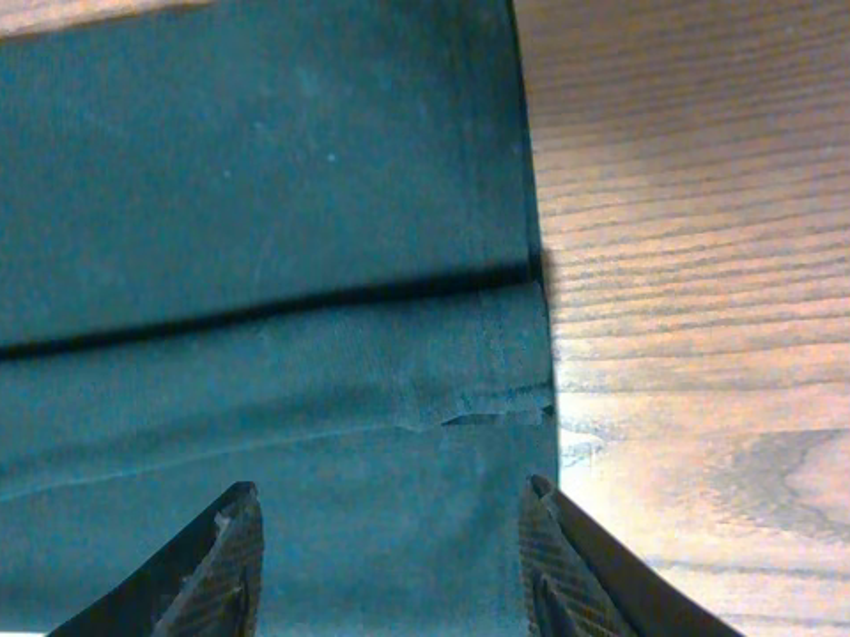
### Along the line the hand is pointing, how far ahead of the fingertips does the black fabric at pixel (185,292) lie, in centimeters? Roughly is fine. Say it as you would aloud.
Thirteen centimetres.

### State the lateral offset of the black fabric at pixel (185,292) with respect to the gripper tips. (Unit: centimeters) Roughly is fine. Say it as you would aloud.
Eight centimetres to the left.

